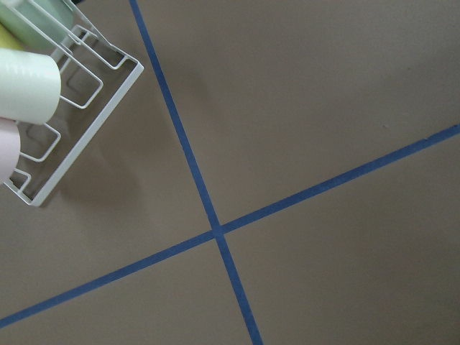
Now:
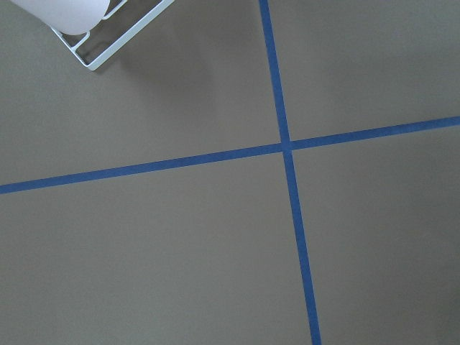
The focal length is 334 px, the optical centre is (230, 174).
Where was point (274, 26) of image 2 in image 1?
[184, 125]
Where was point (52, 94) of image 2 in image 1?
[7, 235]
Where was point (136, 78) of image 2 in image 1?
[74, 203]
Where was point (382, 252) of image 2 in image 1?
[346, 326]
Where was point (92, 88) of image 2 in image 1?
[39, 221]
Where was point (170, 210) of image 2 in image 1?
[118, 326]
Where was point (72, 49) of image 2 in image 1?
[19, 192]
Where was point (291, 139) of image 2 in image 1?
[221, 223]
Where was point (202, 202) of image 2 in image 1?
[147, 310]
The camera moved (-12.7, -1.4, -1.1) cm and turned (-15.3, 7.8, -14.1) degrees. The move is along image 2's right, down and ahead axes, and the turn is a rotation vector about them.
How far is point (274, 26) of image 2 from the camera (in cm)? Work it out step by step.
In image 1: (184, 125)
Lens distortion: small
Corrected for the turn = (184, 125) rotated by (15.3, -7.8, 14.1) degrees = (157, 8)
Disparity in x = 157 - 274 = -117 px
Pixels from centre = 157 - 230 = -73 px
Depth = (focal length · move right - pixels from centre · move ahead) / disparity = (334 · (-12.7) - (-73) · (-1.1)) / (-117) = (-4241.8 - 80.3) / (-117) = -4322.1 / (-117) = 36.9 cm
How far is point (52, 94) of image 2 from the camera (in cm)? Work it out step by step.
In image 1: (7, 235)
Lens distortion: small
Corrected for the turn = (7, 235) rotated by (15.3, -7.8, 14.1) degrees = (-66, 79)
Disparity in x = -66 - 52 = -118 px
Pixels from centre = -66 - 230 = -296 px
Depth = (focal length · move right - pixels from centre · move ahead) / disparity = (334 · (-12.7) - (-296) · (-1.1)) / (-118) = (-4241.8 - 325.6) / (-118) = -4567.4 / (-118) = 38.7 cm
